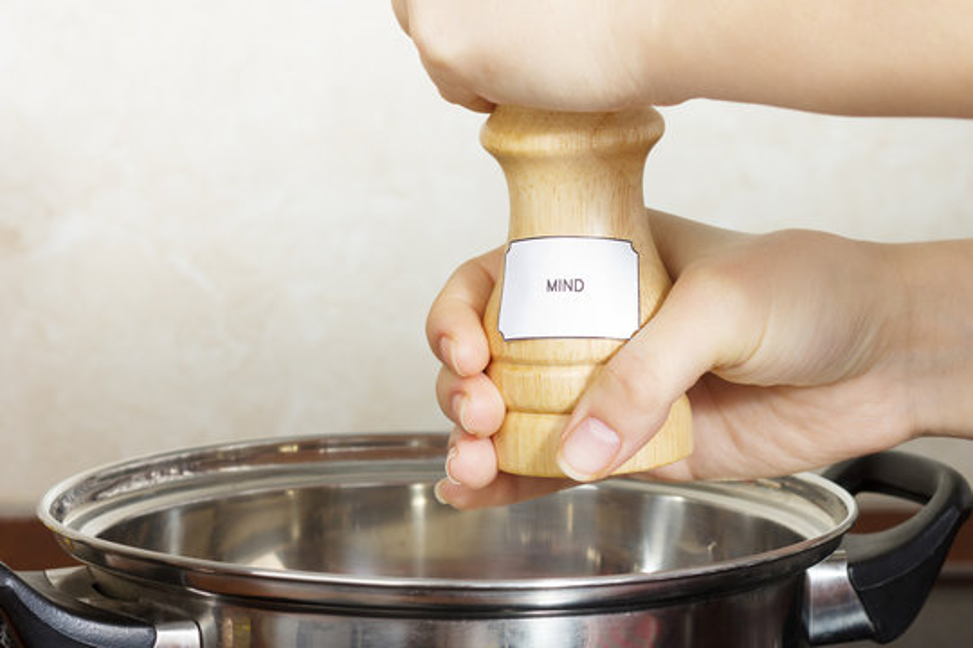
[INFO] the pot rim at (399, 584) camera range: 561 mm
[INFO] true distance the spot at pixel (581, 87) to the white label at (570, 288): 65 mm
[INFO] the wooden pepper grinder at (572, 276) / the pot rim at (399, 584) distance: 94 mm
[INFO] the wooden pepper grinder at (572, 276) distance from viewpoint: 563 mm
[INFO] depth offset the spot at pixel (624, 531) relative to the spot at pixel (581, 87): 252 mm
